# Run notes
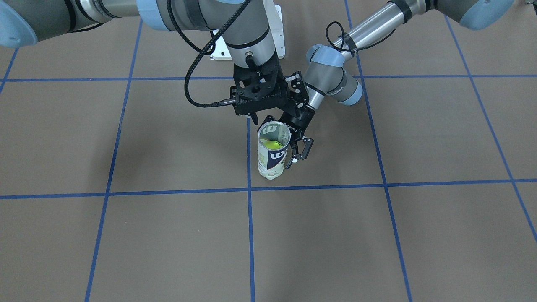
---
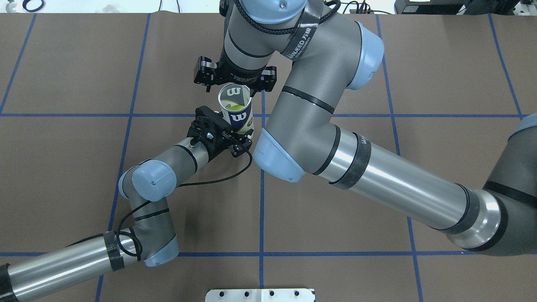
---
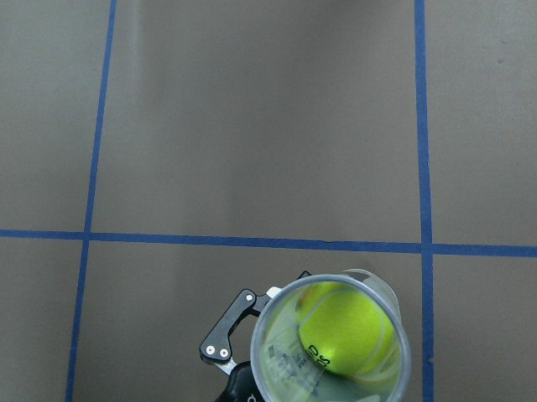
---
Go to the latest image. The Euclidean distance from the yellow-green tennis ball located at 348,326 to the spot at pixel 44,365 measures 426 mm.
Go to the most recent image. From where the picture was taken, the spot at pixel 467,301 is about 361 mm away.
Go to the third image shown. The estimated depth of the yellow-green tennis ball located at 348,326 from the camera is 244 mm.
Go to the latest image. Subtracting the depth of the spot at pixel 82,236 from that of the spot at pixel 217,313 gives -67 mm.
